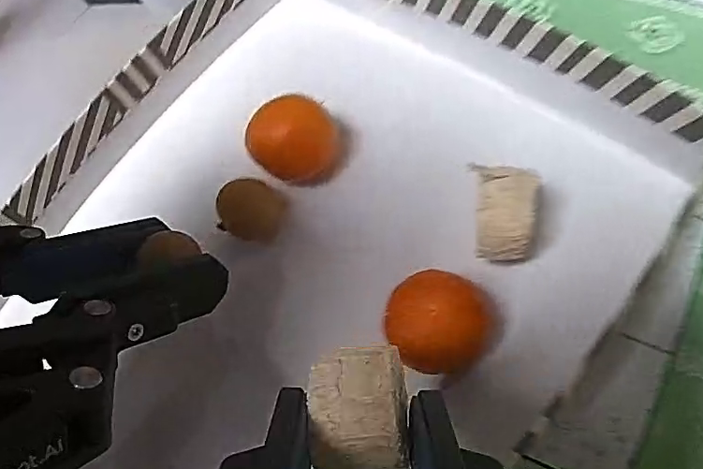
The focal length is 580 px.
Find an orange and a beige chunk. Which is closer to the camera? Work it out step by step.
Orange: pixel (436, 316), depth ~ 16.1 cm
Beige chunk: pixel (358, 397), depth ~ 10.9 cm
Comparison: 10.9 < 16.1
Answer: beige chunk
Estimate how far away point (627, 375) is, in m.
0.160
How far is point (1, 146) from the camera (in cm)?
185.2
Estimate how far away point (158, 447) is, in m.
0.198
